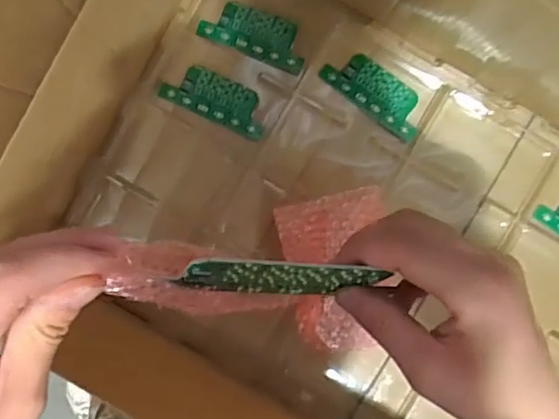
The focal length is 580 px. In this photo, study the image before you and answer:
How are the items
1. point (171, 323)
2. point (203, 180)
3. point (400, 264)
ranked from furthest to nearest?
1. point (203, 180)
2. point (171, 323)
3. point (400, 264)

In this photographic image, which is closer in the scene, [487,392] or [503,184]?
[487,392]

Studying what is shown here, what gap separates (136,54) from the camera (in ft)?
2.175

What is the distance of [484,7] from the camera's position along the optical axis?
1.930 feet

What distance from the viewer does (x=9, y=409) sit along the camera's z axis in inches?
8.23

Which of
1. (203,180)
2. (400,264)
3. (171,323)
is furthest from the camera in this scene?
(203,180)

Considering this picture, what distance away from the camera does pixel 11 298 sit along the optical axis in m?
0.198

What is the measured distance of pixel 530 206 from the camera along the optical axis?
0.714 m

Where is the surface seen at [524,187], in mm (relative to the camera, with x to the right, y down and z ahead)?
(296, -27, 716)

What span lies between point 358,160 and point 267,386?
30.1cm

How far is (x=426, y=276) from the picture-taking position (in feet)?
0.826

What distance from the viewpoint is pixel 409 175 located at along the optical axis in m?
0.783

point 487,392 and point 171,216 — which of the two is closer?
point 487,392

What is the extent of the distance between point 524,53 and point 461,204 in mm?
204

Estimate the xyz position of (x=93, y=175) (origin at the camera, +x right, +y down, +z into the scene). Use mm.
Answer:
(-234, -42, 728)

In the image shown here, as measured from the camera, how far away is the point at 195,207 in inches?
30.27

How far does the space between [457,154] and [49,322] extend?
2.071ft

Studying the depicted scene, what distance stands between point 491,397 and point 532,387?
1.9cm

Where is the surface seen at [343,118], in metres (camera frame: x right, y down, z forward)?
(0.077, -0.110, 0.711)

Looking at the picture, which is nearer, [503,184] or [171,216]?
[503,184]

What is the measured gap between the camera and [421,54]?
0.719m

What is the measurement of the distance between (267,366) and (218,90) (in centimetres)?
34.5

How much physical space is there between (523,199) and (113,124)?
505 mm
